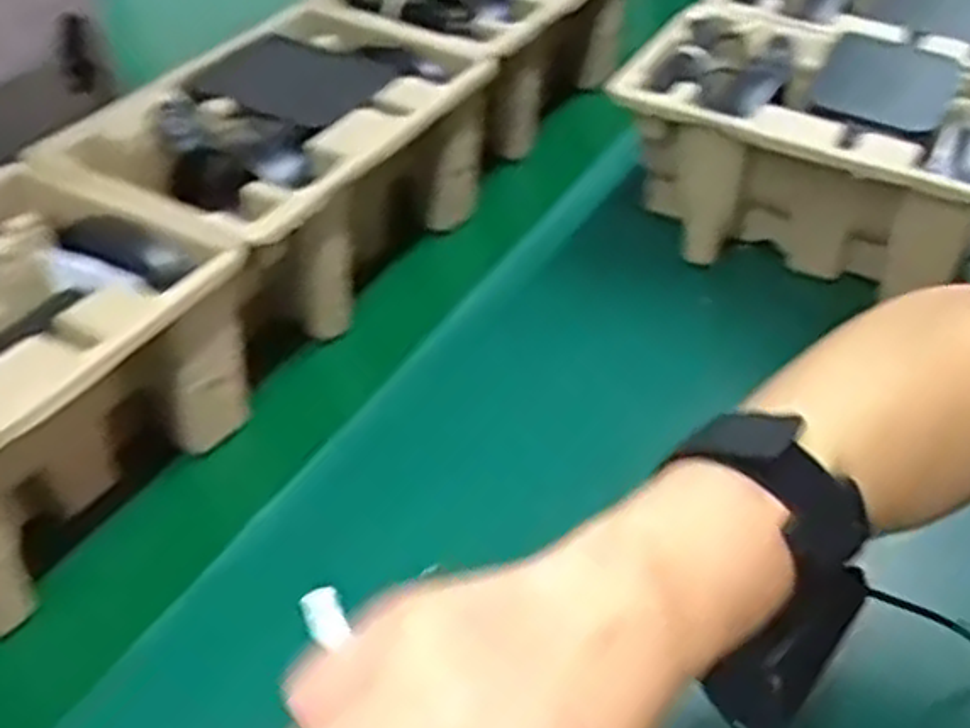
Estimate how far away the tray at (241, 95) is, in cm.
62.6
